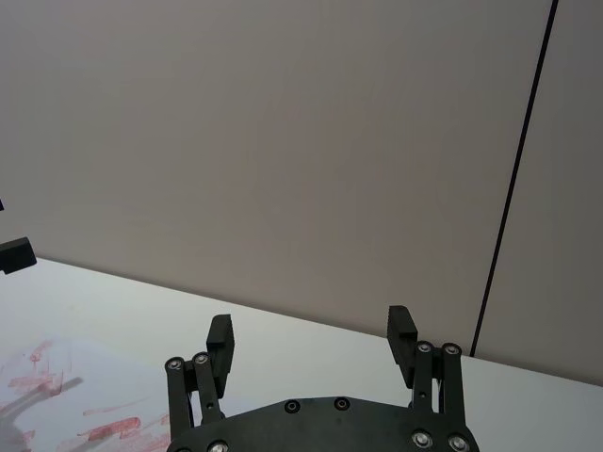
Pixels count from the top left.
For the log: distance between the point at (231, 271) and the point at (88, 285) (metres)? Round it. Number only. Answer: 0.23
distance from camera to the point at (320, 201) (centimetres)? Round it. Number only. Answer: 46
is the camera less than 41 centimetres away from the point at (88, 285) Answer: No
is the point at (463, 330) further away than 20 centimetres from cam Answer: Yes
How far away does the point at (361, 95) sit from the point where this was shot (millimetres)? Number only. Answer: 417
